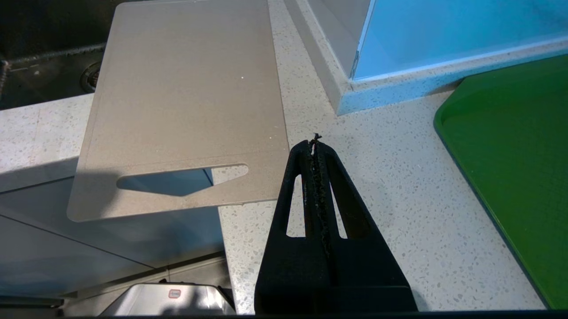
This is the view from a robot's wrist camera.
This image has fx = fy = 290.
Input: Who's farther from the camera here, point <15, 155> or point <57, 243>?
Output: point <57, 243>
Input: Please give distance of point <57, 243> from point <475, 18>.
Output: about 834 millimetres
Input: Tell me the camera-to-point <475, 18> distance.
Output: about 311 millimetres
